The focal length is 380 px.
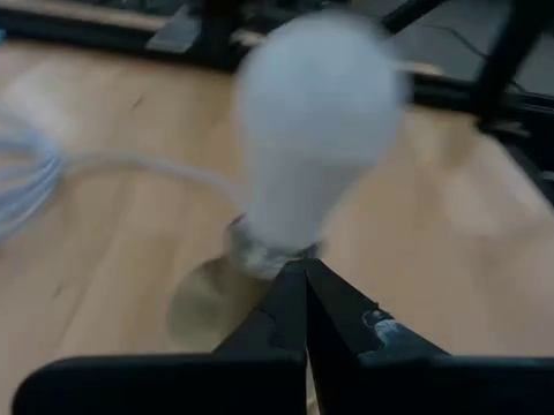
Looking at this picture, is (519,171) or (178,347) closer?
(178,347)

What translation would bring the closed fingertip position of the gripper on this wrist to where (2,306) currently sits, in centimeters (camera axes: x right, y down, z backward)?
(-15.6, 3.4, -8.7)

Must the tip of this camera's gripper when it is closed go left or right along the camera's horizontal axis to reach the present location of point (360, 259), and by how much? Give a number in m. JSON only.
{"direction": "right", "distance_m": 0.052}

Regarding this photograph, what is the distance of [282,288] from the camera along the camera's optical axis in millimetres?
83

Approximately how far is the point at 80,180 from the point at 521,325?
329 mm

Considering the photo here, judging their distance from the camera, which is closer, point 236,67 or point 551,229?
point 551,229

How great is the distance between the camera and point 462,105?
19.76 inches

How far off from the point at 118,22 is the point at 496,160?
0.513 meters

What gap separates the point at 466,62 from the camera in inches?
123.85

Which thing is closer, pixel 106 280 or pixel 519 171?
pixel 106 280

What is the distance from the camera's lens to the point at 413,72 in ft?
1.763

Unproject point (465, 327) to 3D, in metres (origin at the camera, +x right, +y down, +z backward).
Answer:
(0.120, 0.077, -0.237)

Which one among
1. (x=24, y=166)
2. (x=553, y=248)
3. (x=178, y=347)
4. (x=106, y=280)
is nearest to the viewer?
(x=178, y=347)

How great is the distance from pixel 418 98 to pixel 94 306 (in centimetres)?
45.7

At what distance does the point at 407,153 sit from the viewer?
397 mm

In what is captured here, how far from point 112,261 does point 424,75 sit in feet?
1.593

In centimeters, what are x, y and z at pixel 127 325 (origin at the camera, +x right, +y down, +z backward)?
(-8.1, 6.5, -20.0)

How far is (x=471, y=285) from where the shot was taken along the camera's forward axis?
10.49 inches

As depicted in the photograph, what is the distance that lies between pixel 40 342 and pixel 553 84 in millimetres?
4019

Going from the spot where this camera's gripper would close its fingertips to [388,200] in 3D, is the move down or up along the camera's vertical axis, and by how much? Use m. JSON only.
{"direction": "up", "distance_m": 0.027}

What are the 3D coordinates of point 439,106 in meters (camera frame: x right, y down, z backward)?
(0.217, -0.135, -0.503)

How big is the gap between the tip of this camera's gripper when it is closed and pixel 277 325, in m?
0.043

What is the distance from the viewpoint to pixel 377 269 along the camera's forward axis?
26.4 centimetres

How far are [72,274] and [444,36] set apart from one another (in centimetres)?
421.3

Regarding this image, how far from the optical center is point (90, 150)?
1.030 ft

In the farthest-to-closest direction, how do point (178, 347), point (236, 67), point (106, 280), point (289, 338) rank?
1. point (236, 67)
2. point (106, 280)
3. point (178, 347)
4. point (289, 338)

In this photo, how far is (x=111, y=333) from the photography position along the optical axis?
0.642 ft
